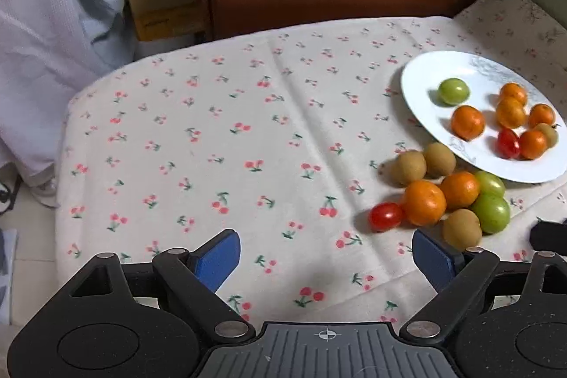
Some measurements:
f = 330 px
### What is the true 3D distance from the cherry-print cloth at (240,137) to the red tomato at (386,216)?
136 mm

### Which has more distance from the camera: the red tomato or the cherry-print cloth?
The cherry-print cloth

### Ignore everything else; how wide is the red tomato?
26 mm

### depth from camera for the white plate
343 mm

